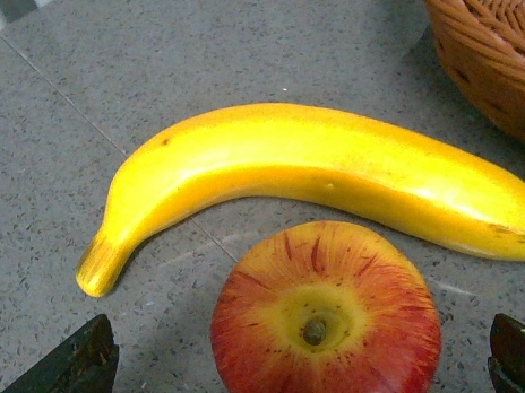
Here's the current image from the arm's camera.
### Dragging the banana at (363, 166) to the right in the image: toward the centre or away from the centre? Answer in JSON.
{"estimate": "away from the centre"}

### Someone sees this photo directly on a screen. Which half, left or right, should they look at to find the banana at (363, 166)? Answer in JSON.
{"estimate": "right"}

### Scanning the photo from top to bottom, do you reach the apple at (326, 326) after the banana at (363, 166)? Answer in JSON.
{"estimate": "yes"}

